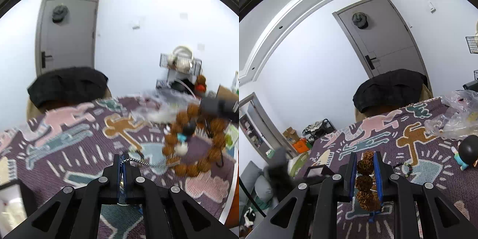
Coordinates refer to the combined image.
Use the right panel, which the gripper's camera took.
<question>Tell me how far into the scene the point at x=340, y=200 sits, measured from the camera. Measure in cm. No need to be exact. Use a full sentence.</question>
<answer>The camera is separated from the point at x=340, y=200 by 6 cm.</answer>
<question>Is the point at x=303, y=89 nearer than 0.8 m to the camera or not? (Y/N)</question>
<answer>N</answer>
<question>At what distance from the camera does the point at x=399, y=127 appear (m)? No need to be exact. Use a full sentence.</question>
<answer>The camera is separated from the point at x=399, y=127 by 0.44 m.</answer>
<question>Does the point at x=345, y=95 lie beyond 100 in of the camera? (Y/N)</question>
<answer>N</answer>
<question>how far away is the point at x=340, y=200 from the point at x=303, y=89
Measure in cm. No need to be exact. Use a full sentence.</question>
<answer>A string stretched from the point at x=303, y=89 to the point at x=340, y=200 would measure 218 cm.</answer>
